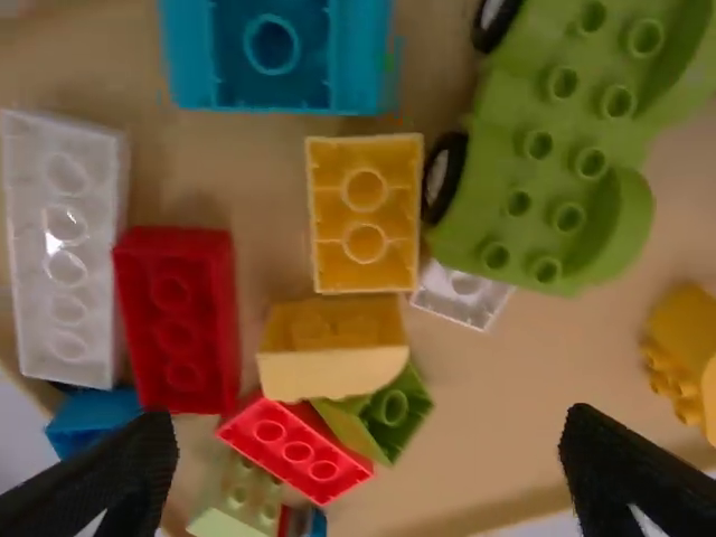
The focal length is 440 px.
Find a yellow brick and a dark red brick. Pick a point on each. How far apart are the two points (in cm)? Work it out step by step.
Yellow brick: pixel (365, 250), depth ≈ 13.6 cm
Dark red brick: pixel (177, 320), depth ≈ 14.4 cm
Difference across the image ≈ 6.6 cm
Depth difference = 14.4 − 13.6 = 0.8 cm
Distance = √(difference across the image² + depth difference²) = √(6.6² + 0.8²) = 6.6 cm
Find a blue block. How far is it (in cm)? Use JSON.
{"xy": [269, 50], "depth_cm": 11.2}
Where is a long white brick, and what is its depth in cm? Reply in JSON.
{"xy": [62, 247], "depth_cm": 14.1}
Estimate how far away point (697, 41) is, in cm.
10.5
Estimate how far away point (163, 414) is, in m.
0.091
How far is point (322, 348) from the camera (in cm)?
14.3
